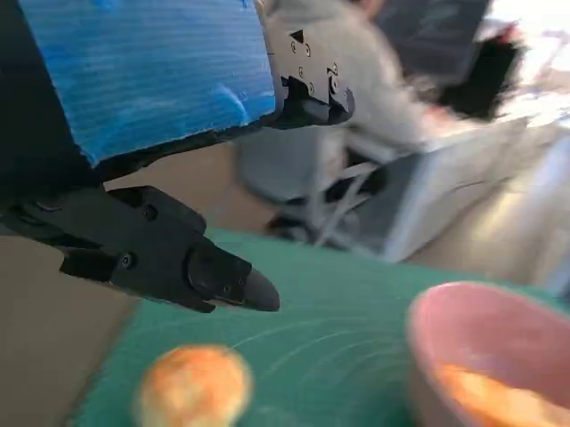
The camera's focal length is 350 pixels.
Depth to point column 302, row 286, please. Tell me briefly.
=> Looks like 41.6cm.
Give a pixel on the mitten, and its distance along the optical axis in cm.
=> The camera can't see the mitten from here.
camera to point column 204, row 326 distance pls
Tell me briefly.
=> That's 33.7cm.
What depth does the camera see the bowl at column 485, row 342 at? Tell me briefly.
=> The bowl at column 485, row 342 sits about 33.3cm away.
